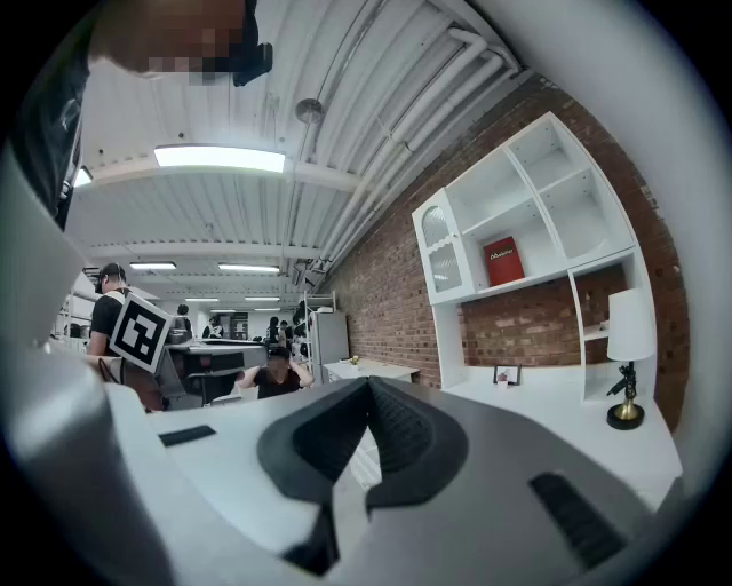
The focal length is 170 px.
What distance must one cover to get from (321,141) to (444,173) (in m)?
1.232

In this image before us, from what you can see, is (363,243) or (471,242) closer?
(471,242)

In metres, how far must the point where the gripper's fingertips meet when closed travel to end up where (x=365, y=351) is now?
2.500

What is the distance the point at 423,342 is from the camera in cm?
147.5

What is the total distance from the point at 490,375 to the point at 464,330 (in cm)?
36.0

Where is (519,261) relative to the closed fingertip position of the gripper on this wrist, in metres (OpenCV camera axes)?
(0.778, -0.206, 0.601)

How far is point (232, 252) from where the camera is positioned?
9.090ft

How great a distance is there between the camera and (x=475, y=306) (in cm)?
105.9

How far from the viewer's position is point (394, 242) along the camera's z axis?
1.887 m

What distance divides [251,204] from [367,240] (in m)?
1.794

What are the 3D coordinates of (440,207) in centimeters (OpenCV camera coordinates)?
(43.3, -50.0, 92.8)

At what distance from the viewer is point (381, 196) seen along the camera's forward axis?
5.914 ft

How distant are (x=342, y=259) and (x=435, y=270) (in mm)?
2628

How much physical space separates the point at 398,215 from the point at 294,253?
7.898ft

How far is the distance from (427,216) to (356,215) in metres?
1.492

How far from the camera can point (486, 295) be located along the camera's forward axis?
0.891 m

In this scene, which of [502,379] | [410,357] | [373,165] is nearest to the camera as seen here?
[502,379]

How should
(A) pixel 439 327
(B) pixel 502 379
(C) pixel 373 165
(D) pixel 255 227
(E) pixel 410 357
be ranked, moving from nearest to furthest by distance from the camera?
(B) pixel 502 379
(A) pixel 439 327
(C) pixel 373 165
(E) pixel 410 357
(D) pixel 255 227

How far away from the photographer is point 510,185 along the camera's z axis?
736mm

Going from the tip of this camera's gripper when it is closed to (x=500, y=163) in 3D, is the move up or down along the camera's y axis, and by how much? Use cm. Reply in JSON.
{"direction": "up", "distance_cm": 74.0}

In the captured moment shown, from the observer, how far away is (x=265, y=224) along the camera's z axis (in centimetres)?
255.1

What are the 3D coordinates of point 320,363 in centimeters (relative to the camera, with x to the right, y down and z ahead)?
(-75.6, 114.5, 258.8)

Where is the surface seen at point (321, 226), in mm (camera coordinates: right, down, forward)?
(-799, -1133, 2825)

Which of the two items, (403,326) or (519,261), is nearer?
(519,261)

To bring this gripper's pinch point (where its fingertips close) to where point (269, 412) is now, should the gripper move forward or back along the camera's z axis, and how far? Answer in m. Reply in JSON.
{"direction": "back", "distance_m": 0.047}

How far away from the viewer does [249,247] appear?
9.652 feet

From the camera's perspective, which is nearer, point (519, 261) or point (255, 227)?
point (519, 261)
